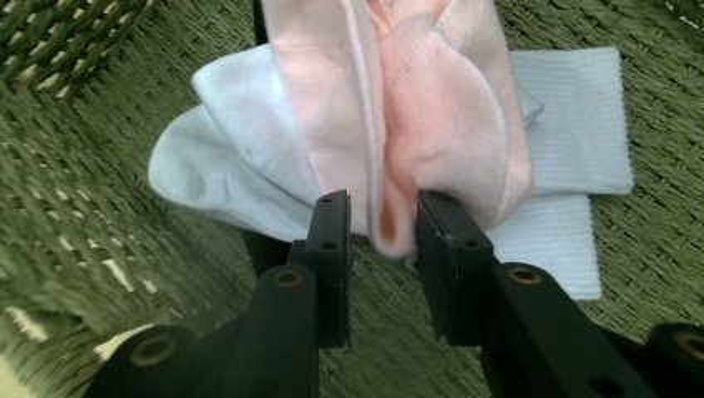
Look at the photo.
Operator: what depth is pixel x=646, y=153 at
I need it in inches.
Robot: Pixel x=646, y=153 sits about 6.8 inches away.
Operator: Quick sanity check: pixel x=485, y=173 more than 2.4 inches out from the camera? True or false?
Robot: true
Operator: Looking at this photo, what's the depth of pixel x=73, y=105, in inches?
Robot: Somewhere near 8.1 inches.
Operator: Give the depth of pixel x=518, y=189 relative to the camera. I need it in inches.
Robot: Pixel x=518, y=189 sits about 4.6 inches away.
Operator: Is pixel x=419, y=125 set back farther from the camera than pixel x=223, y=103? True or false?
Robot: false
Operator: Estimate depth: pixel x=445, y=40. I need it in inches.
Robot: 3.8 inches from the camera.
